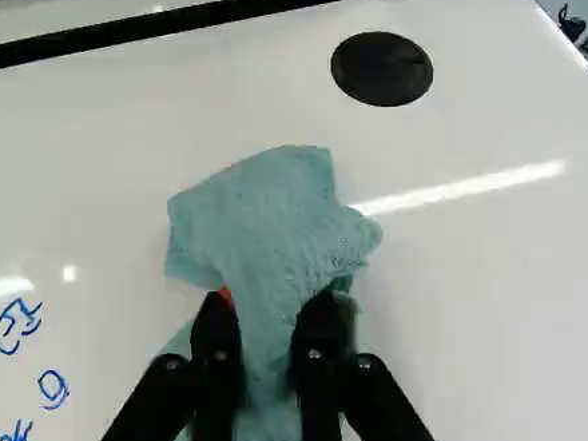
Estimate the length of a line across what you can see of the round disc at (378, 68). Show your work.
Actual size ≈ 9.2 cm
Endpoints: (330, 68), (433, 68)
Apparent size = 433 - 330 = 103 px
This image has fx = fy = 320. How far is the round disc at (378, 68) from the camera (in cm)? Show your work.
Distance from the camera = focal length · actual size / apparent size = 320 · 9.2 / 103 = 28.6 cm
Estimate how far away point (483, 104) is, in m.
0.27
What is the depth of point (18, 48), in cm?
30.2
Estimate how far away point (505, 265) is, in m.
0.22
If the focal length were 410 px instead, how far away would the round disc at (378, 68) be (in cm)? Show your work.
Distance from the camera = focal length · actual size / apparent size = 410 · 9.2 / 103 = 36.6 cm
